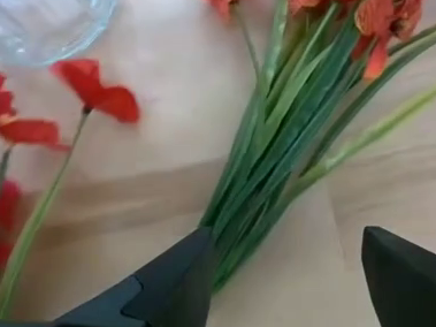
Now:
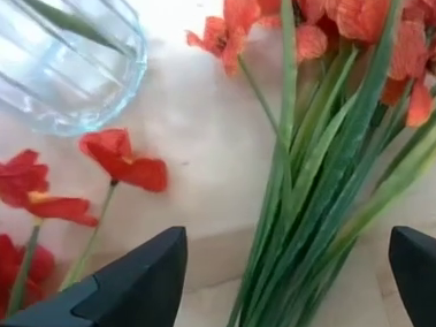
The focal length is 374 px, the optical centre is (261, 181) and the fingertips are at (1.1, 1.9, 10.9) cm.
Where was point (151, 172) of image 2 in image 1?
[124, 103]
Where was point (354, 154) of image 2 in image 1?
[321, 101]
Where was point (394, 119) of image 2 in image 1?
[355, 72]
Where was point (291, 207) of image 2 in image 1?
[259, 143]
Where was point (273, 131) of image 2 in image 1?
[254, 74]
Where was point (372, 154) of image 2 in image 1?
[333, 101]
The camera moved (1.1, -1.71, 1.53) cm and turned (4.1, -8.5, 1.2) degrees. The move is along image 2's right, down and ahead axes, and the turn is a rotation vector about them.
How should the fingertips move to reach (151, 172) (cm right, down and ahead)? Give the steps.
Match in image 1: (124, 103)
Lens distortion: small
Without the rotation = (124, 103) rotated by (-4.1, 8.5, -1.2) degrees = (184, 135)
Shift in y = 135 - 172 = -37 px
Pixels from centre = 135 - 181 = -46 px
Depth = (focal length * move down - pixels from centre * move ahead) / shift = (374 * (-1.71) - (-46) * 1.53) / (-37) = (-639.54 - (-70.38)) / (-37) = -569.16 / (-37) = 15.4 cm
Right of the camera = (x - centre x) * depth / focal length = (151 - 261) * 15.4 / 374 = -4.5 cm
Down from the camera = (y - centre y) * depth / focal length = (172 - 181) * 15.4 / 374 = -0.4 cm
Offset = (right, down, depth) - fingertips = (-4.5, -0.4, 15.4) - (1.1, 1.9, 10.9) = (-5.6, -2.3, 4.5) cm
If I closed now, would that point be between the fingertips? no
